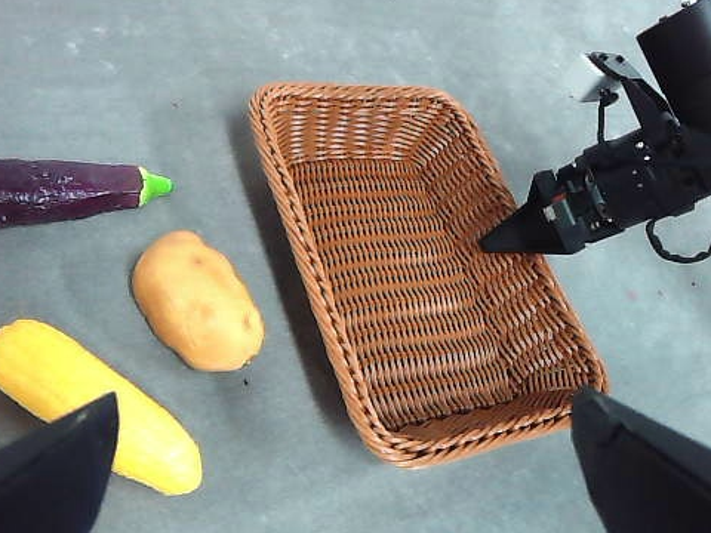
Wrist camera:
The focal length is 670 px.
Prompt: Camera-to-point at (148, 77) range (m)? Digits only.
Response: 0.543

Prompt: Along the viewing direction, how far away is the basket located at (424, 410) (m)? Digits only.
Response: 0.461

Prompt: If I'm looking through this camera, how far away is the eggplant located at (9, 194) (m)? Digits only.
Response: 0.406

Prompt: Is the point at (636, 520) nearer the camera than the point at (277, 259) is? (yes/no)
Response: Yes.

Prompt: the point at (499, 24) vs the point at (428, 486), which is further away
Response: point at (499, 24)

